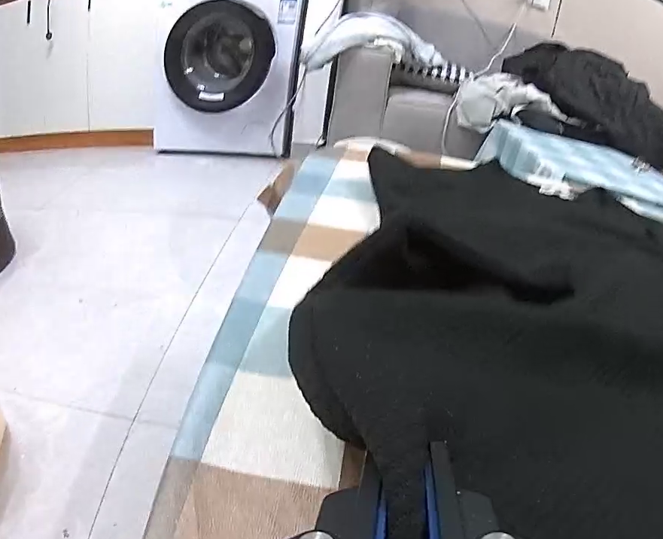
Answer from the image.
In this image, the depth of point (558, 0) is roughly 2253 millimetres.
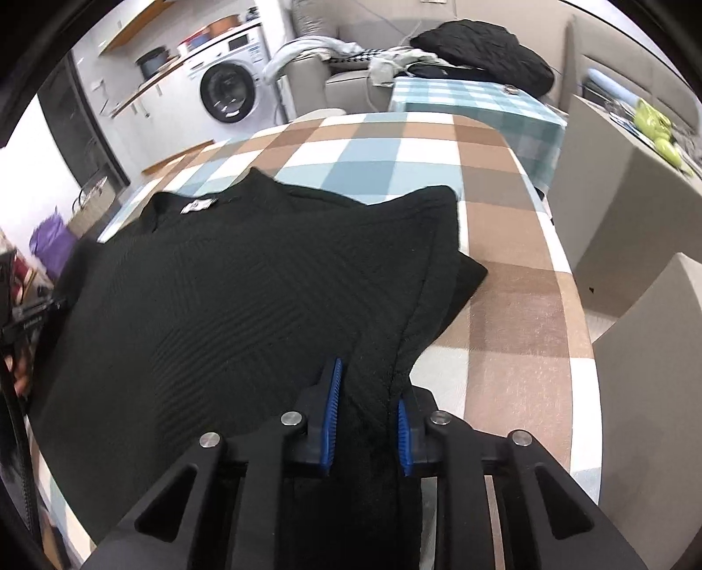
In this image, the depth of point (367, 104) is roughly 1237 millimetres.
